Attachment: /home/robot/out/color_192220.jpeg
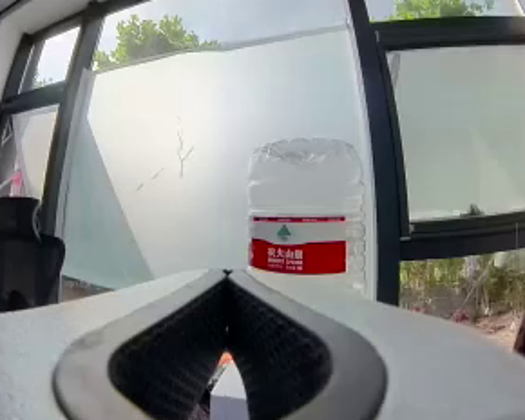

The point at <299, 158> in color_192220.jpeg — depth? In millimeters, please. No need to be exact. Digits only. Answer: 486
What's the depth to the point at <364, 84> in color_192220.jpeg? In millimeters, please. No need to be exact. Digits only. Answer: 948
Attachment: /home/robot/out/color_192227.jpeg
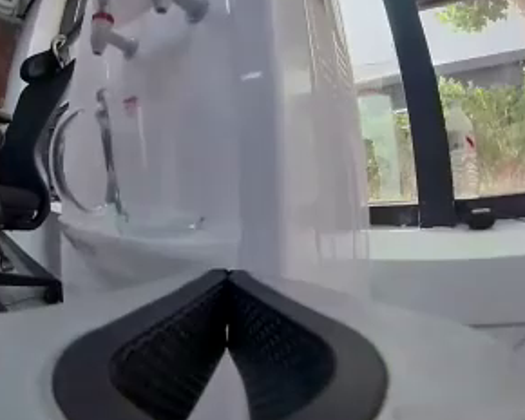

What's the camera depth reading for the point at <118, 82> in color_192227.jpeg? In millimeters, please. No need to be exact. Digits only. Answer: 262
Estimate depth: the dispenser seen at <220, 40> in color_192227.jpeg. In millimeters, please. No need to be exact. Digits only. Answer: 188
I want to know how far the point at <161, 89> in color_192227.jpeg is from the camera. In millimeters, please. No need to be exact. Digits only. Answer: 222
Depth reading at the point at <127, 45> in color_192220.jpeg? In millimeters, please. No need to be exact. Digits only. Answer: 1275
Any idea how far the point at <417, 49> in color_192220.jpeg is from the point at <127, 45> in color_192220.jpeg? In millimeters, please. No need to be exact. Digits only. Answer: 1517
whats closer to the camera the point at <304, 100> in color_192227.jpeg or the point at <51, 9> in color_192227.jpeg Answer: point at <304, 100> in color_192227.jpeg
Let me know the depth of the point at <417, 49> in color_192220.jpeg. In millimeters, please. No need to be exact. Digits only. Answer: 932
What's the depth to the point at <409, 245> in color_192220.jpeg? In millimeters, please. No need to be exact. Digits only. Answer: 925
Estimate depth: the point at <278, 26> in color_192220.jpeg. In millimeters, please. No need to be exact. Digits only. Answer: 1084
